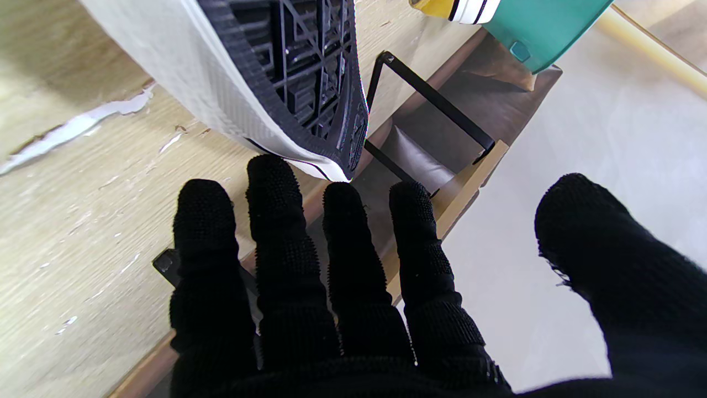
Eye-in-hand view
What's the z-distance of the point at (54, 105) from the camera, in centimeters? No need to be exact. 10 centimeters
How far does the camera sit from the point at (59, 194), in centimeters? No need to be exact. 13 centimeters
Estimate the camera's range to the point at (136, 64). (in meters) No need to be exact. 0.12 meters
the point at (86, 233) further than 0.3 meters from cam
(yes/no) no
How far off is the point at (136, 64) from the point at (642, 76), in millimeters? 966 millimeters
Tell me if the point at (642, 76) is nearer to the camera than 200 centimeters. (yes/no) yes
